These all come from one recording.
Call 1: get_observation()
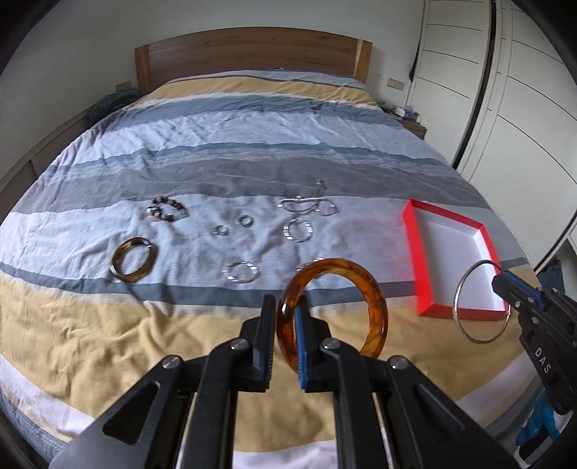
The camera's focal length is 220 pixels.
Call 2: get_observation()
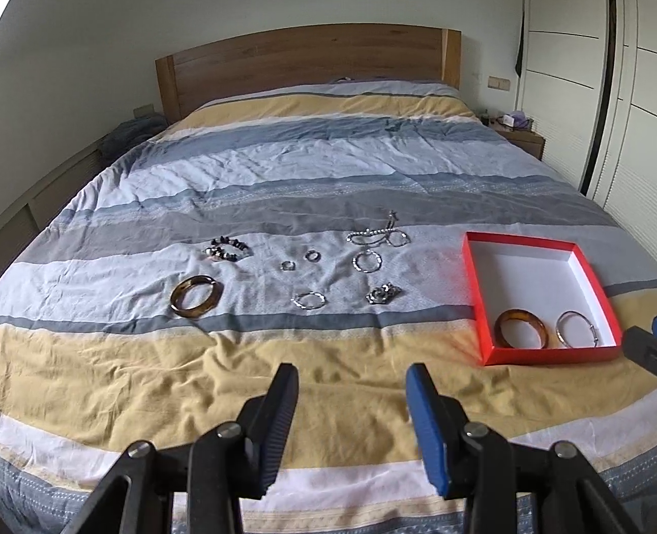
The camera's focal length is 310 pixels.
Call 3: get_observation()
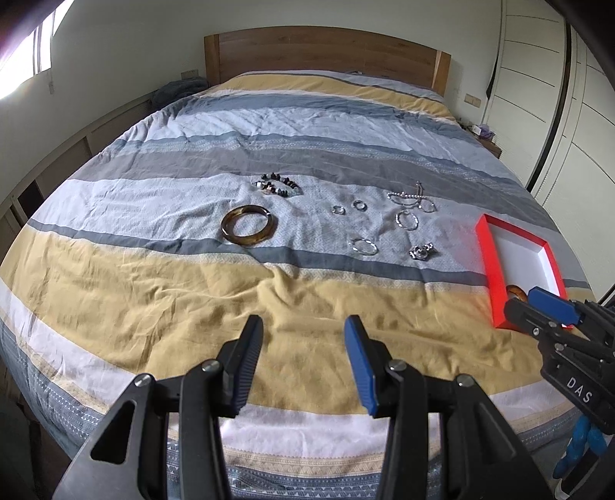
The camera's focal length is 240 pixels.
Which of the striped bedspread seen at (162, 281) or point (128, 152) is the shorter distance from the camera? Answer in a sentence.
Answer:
The striped bedspread seen at (162, 281) is closer.
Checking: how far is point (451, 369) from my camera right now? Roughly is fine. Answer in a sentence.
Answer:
Its depth is about 202 mm.
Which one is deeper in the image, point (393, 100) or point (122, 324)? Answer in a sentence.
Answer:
Point (393, 100) is further away.
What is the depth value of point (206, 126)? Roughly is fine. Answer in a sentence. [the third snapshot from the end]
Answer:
That's 633 mm.
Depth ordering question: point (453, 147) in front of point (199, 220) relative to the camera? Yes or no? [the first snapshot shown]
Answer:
No
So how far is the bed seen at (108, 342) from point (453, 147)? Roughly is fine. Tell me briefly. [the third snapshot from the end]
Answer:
About 1890 mm apart.
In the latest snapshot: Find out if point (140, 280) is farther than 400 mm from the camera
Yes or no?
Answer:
No
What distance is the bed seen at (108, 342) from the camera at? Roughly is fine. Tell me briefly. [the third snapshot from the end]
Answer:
182 mm.
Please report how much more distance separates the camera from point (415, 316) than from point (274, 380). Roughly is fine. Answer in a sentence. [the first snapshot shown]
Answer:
I'd say 57 mm.
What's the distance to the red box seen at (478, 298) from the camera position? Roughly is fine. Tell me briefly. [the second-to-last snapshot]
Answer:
342 mm.
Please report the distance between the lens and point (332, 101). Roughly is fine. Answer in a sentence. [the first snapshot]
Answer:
I'd say 1052 mm.
